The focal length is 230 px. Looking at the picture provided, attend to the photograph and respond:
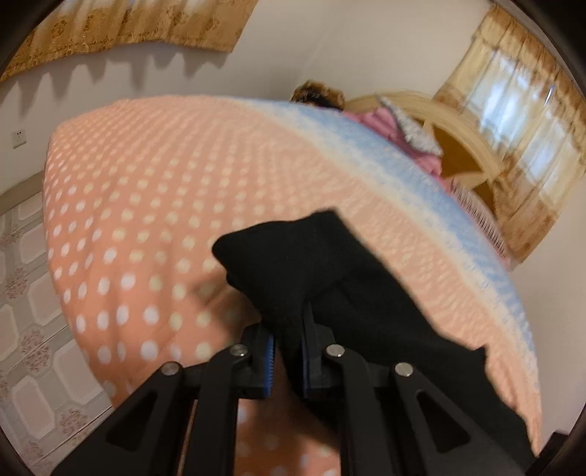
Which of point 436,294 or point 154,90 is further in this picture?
point 154,90

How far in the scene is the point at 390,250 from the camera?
259 mm

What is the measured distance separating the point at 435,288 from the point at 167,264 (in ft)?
1.018

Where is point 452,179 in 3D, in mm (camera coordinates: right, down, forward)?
(1258, -535, 1305)

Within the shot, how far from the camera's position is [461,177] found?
1.260 m

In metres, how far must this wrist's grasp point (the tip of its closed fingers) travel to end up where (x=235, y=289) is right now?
0.035

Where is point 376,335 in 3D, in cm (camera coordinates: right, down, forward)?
(5.1, 4.9, 11.5)

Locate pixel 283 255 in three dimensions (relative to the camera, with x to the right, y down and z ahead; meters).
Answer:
(-0.001, 0.003, 0.123)

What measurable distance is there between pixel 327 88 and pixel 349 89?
11.45 inches

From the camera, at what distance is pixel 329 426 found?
10.2 cm

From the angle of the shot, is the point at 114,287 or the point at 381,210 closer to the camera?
the point at 114,287

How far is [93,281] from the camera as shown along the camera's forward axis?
3.82 inches

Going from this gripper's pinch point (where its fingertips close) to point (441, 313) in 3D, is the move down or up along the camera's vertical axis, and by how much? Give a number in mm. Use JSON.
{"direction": "down", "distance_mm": 45}

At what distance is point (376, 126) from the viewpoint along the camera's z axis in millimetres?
1082

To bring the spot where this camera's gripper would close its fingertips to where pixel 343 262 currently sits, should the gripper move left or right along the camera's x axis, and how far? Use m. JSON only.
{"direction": "right", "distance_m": 0.036}

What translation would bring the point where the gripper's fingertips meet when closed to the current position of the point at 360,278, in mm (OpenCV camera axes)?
(48, -17, 8)

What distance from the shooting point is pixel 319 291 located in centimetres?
12.3

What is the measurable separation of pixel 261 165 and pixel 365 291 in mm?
193

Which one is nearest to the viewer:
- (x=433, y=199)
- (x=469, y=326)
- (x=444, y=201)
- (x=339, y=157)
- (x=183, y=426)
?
(x=183, y=426)

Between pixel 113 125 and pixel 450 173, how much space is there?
1.881 metres

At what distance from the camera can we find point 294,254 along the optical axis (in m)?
0.126

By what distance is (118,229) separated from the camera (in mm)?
125

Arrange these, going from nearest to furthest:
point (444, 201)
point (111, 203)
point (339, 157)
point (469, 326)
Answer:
point (111, 203)
point (469, 326)
point (339, 157)
point (444, 201)

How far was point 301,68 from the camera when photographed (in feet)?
4.674

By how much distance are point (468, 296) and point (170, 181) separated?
0.471m

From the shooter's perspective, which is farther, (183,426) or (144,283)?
(144,283)

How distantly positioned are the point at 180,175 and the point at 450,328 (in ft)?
1.154
